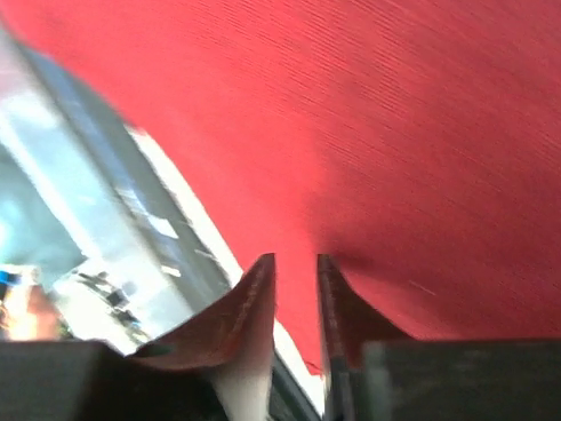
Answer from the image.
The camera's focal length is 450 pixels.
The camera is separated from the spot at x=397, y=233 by 12.9 cm.
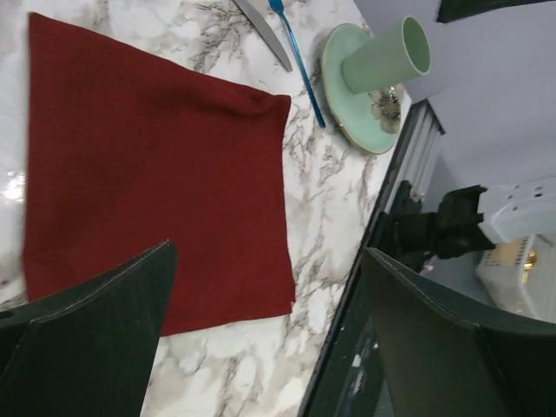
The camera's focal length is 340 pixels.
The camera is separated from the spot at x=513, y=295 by 71.0 cm.
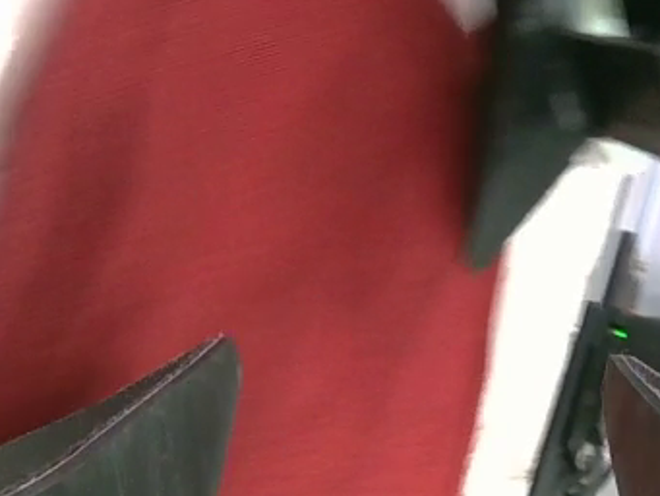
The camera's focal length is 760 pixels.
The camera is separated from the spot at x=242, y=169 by 19.3 cm.
